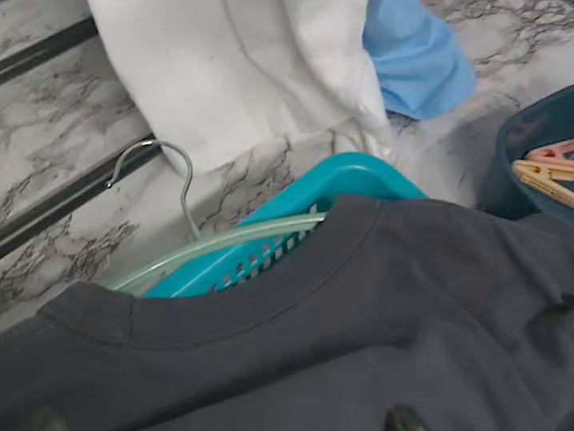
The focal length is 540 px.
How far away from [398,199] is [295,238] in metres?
0.069

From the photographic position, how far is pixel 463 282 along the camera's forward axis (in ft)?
1.022

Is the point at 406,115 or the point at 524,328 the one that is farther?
the point at 406,115

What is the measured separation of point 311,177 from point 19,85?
31.0 centimetres

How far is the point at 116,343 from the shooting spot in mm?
269

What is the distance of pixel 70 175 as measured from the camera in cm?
43.7

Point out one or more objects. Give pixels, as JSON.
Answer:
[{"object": "pale green hanger", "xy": [220, 242]}]

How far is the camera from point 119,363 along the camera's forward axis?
267mm

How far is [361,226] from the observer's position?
12.61 inches

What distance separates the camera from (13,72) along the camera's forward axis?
47.2 cm

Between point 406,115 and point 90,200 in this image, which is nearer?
point 90,200

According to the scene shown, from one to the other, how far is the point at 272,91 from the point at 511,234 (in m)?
0.223

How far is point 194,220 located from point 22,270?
0.137 meters

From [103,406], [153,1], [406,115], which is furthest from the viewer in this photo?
[406,115]

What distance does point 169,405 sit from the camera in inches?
10.55

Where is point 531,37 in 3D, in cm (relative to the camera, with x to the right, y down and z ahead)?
(26.1, -18.5, 60.8)

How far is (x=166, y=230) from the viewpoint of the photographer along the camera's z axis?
0.428 metres

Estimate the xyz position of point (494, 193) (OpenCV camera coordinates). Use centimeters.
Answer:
(16.1, -2.0, 46.2)
